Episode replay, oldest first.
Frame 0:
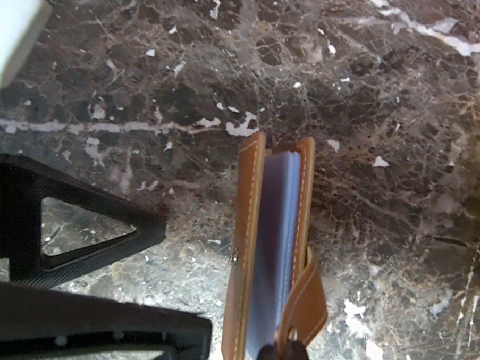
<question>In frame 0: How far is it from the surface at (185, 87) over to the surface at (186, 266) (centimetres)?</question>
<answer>That's roughly 10.6 centimeters.</answer>
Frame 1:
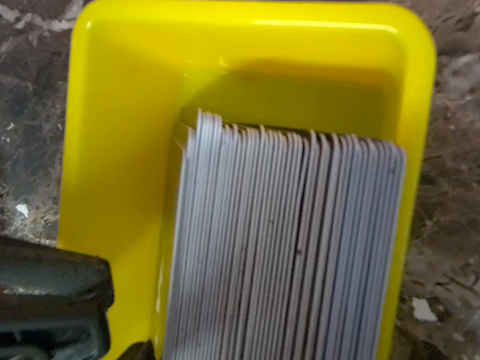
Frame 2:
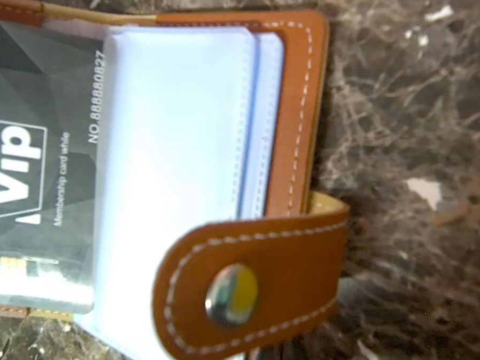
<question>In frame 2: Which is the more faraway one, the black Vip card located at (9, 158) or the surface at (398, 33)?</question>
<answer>Looks like the black Vip card located at (9, 158).</answer>
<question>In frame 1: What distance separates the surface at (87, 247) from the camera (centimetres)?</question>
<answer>Roughly 11.7 centimeters from the viewpoint.</answer>
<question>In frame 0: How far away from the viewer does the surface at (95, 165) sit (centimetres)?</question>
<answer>It's roughly 24.9 centimeters from the lens.</answer>
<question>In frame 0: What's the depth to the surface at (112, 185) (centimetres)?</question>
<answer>Its depth is about 24.4 centimeters.</answer>
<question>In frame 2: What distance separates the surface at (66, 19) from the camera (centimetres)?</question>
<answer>I'd say 12.2 centimeters.</answer>
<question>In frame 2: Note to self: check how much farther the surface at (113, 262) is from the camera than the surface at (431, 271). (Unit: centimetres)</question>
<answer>The surface at (113, 262) is farther by 4.3 centimeters.</answer>
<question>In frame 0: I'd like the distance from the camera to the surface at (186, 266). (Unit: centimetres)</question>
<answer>Roughly 22.8 centimeters.</answer>
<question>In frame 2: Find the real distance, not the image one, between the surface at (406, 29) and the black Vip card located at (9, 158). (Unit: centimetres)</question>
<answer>Best guess: 12.2 centimeters.</answer>
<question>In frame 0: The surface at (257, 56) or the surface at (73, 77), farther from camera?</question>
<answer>Probably the surface at (73, 77).</answer>
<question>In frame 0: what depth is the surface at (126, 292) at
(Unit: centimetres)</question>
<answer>23.8 centimeters from the camera.</answer>
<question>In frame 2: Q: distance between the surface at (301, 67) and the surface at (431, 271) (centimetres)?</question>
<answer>Somewhere around 5.4 centimeters.</answer>
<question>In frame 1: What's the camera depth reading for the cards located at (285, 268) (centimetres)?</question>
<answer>Its depth is about 7.7 centimeters.</answer>
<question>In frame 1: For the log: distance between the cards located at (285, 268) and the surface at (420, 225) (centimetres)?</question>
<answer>Roughly 5.4 centimeters in a straight line.</answer>
